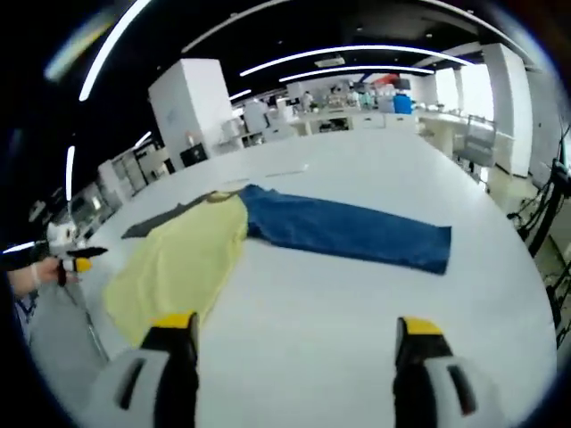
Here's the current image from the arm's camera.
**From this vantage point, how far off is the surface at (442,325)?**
The surface at (442,325) sits about 0.114 m away.

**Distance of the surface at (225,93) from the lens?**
It's about 2.647 m away.

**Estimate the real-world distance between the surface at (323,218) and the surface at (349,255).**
Around 0.091 m, point to point.

